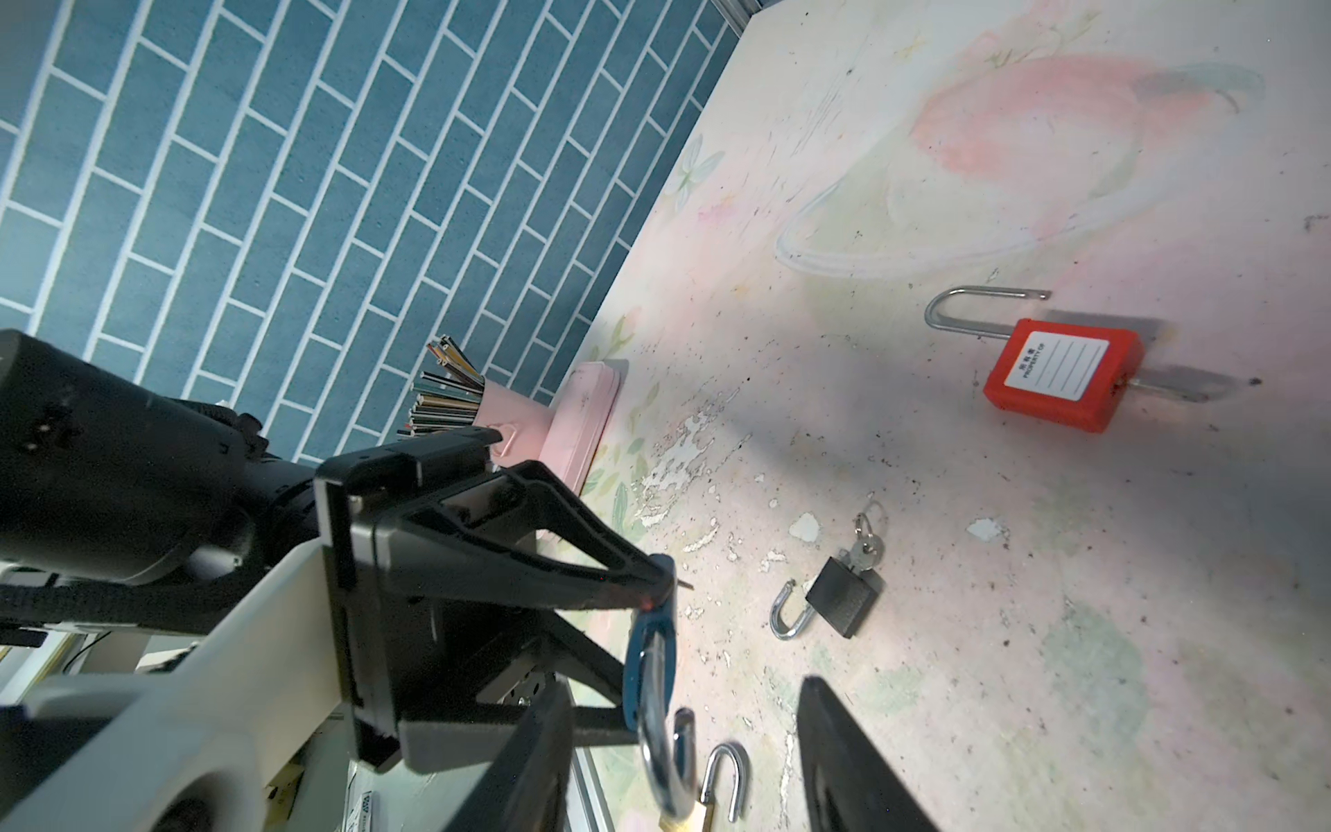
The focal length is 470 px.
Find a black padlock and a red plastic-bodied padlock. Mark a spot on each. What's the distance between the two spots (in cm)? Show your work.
Black padlock: pixel (843, 596), depth ≈ 25.6 cm
Red plastic-bodied padlock: pixel (1065, 368), depth ≈ 20.7 cm
Gap in the image plane ≈ 13.7 cm
Depth gap = 25.6 - 20.7 = 4.9 cm
Total distance = √(gap in the image plane² + depth gap²) = √(13.7² + 4.9²) = 14.5 cm
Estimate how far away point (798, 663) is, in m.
0.276
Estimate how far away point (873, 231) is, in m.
0.343
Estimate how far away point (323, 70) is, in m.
0.507
